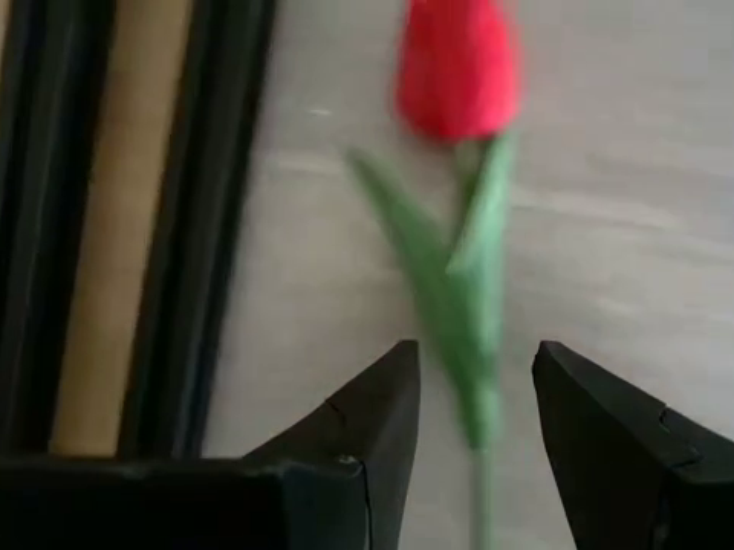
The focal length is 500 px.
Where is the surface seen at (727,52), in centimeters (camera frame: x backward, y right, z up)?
(-14.3, 11.2, 7.0)

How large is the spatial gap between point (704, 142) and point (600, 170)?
0.035 metres

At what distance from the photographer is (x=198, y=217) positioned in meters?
0.142

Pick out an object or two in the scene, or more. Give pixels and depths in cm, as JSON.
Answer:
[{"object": "thin green stem", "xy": [482, 352], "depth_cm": 14.7}]

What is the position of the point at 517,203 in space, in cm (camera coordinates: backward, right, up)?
(-14.7, 4.6, 2.2)

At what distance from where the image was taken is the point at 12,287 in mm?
143

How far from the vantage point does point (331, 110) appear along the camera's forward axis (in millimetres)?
150

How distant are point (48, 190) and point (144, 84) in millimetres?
38

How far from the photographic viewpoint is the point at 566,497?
83 millimetres

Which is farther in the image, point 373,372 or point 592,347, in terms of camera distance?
point 592,347

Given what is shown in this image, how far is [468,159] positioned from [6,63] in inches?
4.99

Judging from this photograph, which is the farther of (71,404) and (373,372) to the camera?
(71,404)

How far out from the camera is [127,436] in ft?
0.477

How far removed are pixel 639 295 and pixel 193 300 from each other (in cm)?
13.3

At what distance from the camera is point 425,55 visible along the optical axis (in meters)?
0.142

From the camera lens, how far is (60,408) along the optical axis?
5.88 inches

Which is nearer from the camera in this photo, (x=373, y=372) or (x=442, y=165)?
(x=373, y=372)

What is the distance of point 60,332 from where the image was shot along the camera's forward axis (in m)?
0.148
